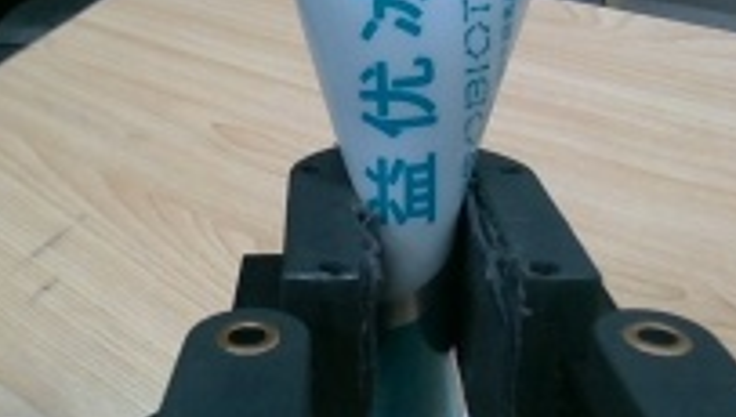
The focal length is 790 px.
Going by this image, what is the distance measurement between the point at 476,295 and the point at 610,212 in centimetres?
25.5

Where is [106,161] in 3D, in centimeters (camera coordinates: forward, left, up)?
(38.2, 12.8, 2.3)

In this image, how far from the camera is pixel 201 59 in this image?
444 mm

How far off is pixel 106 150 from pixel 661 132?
0.869 feet

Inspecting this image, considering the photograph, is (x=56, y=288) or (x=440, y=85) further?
(x=56, y=288)

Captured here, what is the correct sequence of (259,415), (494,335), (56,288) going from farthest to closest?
(56,288)
(494,335)
(259,415)

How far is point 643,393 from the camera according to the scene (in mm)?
64

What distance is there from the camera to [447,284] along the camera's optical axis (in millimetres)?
95

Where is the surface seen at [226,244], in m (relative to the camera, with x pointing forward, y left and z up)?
(0.333, 0.060, -0.015)

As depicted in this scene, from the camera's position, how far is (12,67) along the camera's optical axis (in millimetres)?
456

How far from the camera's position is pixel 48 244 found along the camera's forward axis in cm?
34.3

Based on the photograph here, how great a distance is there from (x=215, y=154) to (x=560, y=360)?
31.8 centimetres

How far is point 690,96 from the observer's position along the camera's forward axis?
1.248 ft

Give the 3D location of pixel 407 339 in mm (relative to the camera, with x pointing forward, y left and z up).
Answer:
(95, -5, -15)

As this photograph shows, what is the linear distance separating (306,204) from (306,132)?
0.979 ft

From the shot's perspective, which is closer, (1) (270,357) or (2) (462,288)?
(1) (270,357)

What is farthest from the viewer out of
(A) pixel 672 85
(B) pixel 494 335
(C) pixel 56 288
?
(A) pixel 672 85

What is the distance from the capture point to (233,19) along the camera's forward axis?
47.3 cm

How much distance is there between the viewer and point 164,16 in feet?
1.587

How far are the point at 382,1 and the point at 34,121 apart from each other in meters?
0.382

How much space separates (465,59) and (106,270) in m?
0.278

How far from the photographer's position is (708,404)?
6.3 cm

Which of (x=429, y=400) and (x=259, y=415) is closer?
(x=259, y=415)
